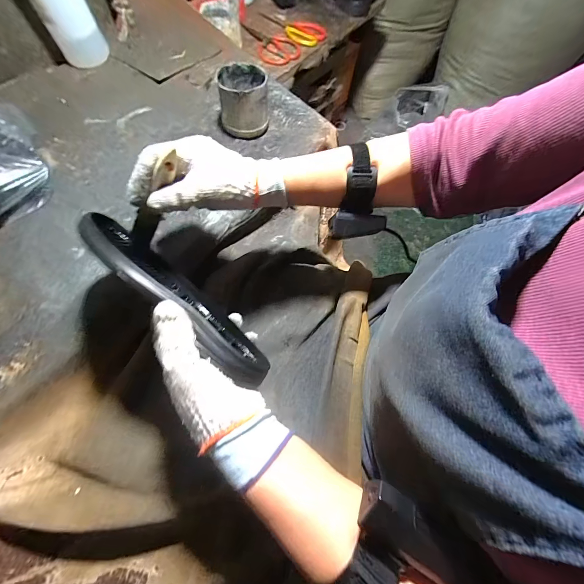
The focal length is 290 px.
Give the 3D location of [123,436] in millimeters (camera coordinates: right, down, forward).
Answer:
(-213, 182, 363)

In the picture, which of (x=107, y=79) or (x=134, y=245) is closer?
(x=134, y=245)

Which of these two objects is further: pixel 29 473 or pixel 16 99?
pixel 16 99

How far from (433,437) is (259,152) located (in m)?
0.534

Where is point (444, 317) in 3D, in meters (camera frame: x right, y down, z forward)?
(0.100, 0.017, 0.189)

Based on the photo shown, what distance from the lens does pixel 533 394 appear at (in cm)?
13.9

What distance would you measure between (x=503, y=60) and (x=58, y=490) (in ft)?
5.500

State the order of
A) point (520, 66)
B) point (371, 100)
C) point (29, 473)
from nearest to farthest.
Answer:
point (29, 473) → point (520, 66) → point (371, 100)

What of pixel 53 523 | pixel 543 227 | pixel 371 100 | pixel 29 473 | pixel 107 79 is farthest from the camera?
pixel 371 100

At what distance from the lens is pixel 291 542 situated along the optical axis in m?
0.216

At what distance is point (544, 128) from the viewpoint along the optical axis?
0.745 feet

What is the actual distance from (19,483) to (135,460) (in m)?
0.144

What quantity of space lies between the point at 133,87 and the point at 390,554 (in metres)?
0.857

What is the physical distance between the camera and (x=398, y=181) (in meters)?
0.335

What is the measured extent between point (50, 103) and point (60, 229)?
328mm

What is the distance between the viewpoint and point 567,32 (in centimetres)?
97.9

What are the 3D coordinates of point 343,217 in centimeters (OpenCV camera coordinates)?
(6.4, -9.2, 35.5)

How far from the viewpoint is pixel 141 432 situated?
0.368m

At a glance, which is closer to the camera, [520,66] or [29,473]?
[29,473]

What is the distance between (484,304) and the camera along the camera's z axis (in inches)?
6.48

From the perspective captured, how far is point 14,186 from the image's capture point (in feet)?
1.442

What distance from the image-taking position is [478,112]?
294 millimetres

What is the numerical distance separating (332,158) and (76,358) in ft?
1.405
